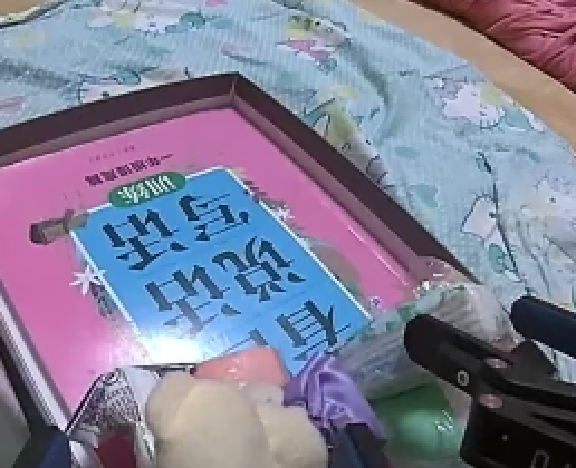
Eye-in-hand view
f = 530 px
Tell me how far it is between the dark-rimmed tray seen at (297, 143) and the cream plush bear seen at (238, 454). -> The distance is about 25.4 centimetres.
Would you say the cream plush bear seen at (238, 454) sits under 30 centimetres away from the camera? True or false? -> True
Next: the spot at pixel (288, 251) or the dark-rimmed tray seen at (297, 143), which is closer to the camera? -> The spot at pixel (288, 251) is closer.
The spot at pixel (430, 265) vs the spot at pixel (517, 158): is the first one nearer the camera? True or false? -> True
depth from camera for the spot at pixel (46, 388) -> Depth: 21.3 centimetres.
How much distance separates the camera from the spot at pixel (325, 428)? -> The depth is 17.1 centimetres.
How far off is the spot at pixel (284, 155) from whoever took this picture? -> Its depth is about 37.2 centimetres.
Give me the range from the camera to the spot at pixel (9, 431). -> Looks like 16.2 centimetres.
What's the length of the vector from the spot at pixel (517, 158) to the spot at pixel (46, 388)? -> Close to 41.4 centimetres.
